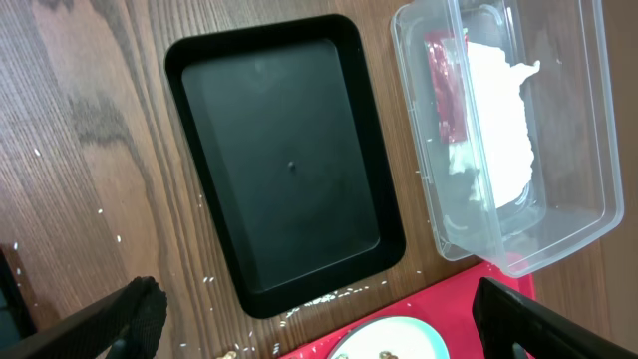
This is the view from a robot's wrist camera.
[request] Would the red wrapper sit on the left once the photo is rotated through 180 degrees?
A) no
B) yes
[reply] B
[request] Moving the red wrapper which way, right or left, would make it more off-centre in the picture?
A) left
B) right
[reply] B
